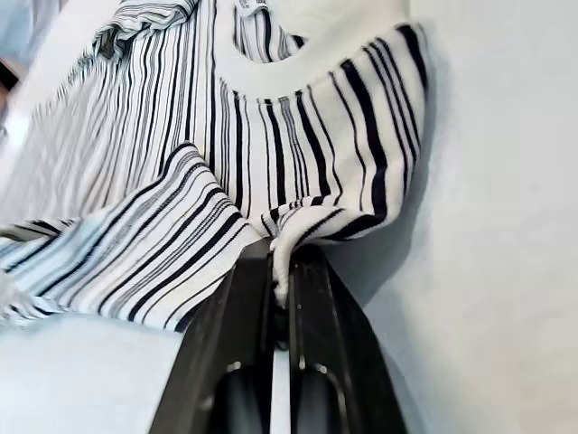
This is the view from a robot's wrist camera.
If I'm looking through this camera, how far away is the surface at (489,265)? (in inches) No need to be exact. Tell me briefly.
The surface at (489,265) has a depth from the camera of 3 inches.
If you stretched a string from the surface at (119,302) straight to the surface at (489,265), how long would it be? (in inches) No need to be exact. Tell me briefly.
Measured point to point, the surface at (119,302) and the surface at (489,265) are 6 inches apart.
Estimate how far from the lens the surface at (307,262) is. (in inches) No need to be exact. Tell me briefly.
In camera coordinates, the surface at (307,262) has a depth of 3 inches.
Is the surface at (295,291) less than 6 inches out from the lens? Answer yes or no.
yes
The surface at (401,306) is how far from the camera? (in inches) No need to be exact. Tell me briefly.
The camera sees the surface at (401,306) at a depth of 3 inches.
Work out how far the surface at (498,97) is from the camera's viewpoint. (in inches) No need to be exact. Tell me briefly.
Seen from the camera, the surface at (498,97) lies at a depth of 3 inches.
